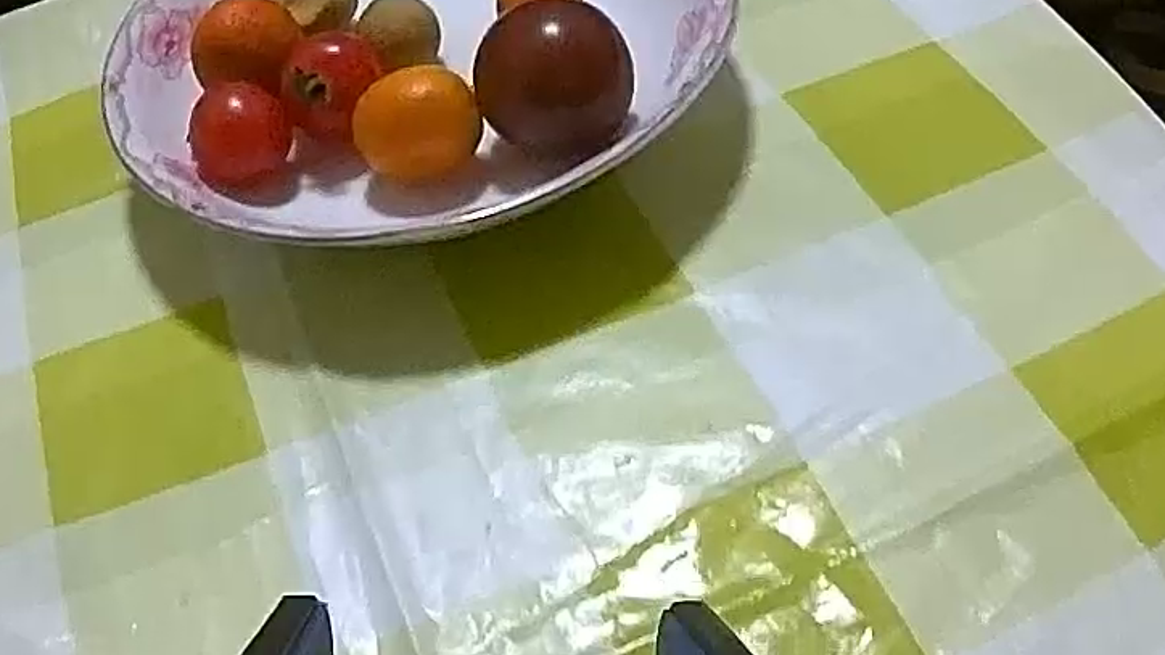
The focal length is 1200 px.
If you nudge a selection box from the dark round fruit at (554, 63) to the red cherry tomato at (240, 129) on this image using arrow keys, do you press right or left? left
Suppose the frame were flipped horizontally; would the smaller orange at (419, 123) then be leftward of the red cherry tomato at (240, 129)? yes
